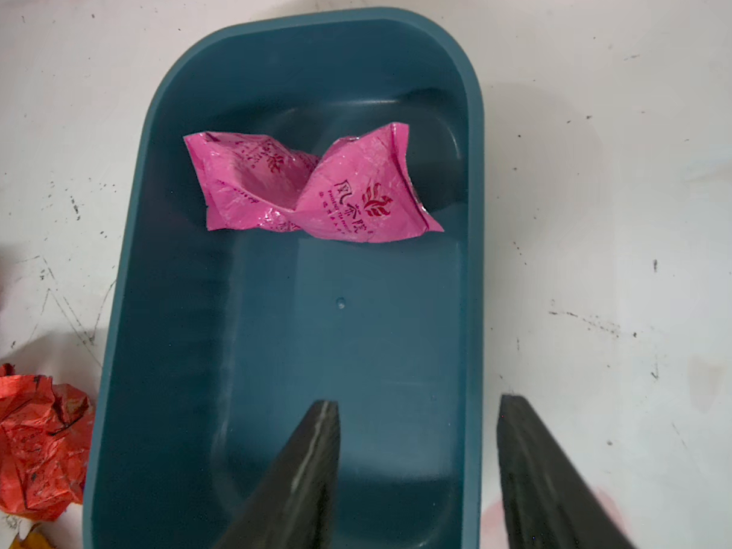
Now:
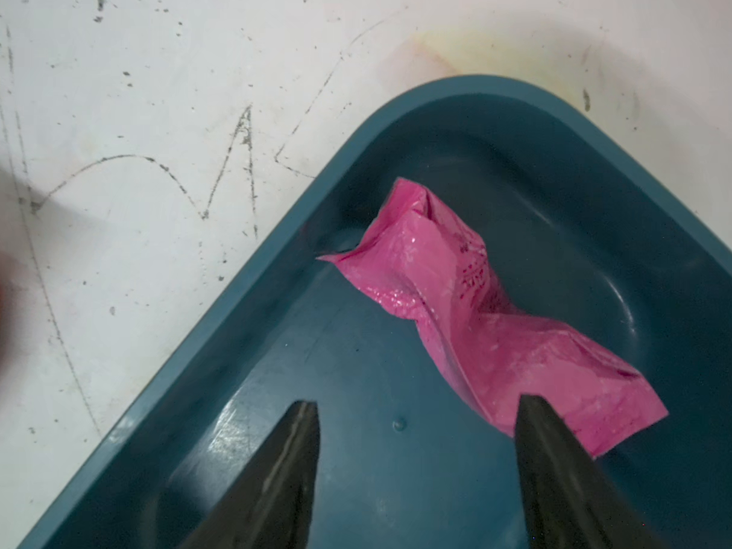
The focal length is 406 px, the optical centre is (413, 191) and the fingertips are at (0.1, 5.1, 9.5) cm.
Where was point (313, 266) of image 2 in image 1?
[224, 242]
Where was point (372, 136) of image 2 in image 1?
[148, 130]
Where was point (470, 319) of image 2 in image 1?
[280, 180]
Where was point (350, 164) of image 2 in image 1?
[146, 154]
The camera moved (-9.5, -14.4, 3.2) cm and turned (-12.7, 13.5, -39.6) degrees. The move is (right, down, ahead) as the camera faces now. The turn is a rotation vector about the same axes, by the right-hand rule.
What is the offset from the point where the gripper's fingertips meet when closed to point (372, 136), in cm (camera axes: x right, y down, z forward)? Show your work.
In image 1: (148, 130)
Lens distortion: small
With the camera's turn undone = (148, 130) rotated by (12.7, -13.5, 39.6) degrees = (124, -236)
Disparity in y = -236 - 136 = -372 px
Pixels from centre = -236 - 191 = -427 px
Depth = (focal length × move down - pixels from centre × move ahead) / disparity = (406 × (-14.4) - (-427) × 3.2) / (-372) = (-5846.4 - (-1366.4)) / (-372) = -4480 / (-372) = 12.0 cm
Right of the camera = (x - centre x) × depth / focal length = (372 - 413) × 12.0 / 406 = -1.2 cm
Down from the camera = (y - centre y) × depth / focal length = (136 - 191) × 12.0 / 406 = -1.6 cm
Offset = (right, down, depth) - fingertips = (-1.2, -1.6, 12.0) - (0.1, 5.1, 9.5) = (-1.3, -6.7, 2.5) cm
Is that point where the fingertips would close? no
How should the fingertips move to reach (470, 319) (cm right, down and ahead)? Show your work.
In image 1: (280, 180)
Lens distortion: small
With the camera's turn undone = (280, 180) rotated by (12.7, -13.5, 39.6) degrees = (238, -45)
Disparity in y = -45 - 319 = -364 px
Pixels from centre = -45 - 191 = -236 px
Depth = (focal length × move down - pixels from centre × move ahead) / disparity = (406 × (-14.4) - (-236) × 3.2) / (-364) = (-5846.4 - (-755.2)) / (-364) = -5091.2 / (-364) = 14.0 cm
Right of the camera ≈ 2.0 cm
Down from the camera ≈ 4.1 cm
Offset = (right, down, depth) - fingertips = (2.0, 4.1, 14.0) - (0.1, 5.1, 9.5) = (1.9, -1.0, 4.5) cm
Is that point where the fingertips would close? no
